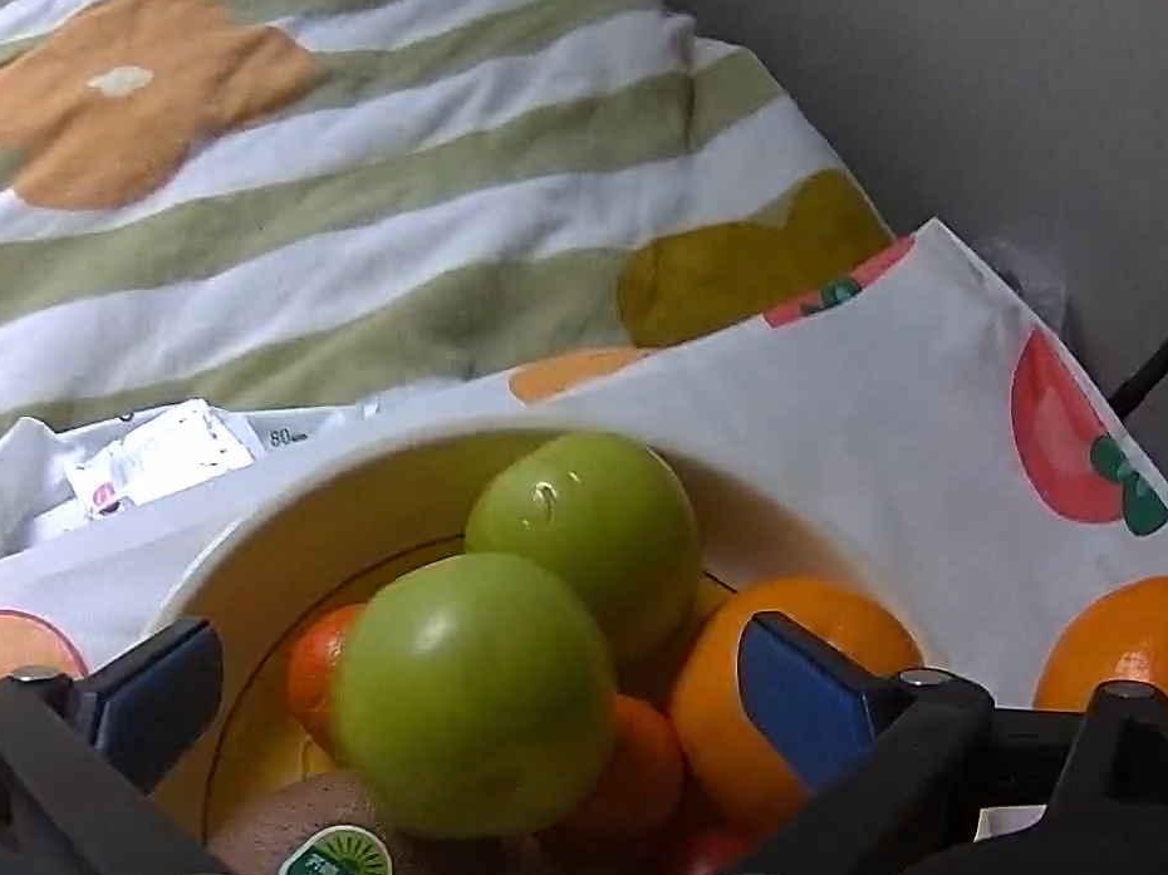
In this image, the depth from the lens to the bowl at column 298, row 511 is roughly 213 millimeters.
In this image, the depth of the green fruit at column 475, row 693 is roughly 149 millimeters.
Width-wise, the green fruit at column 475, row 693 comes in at 53 millimeters.
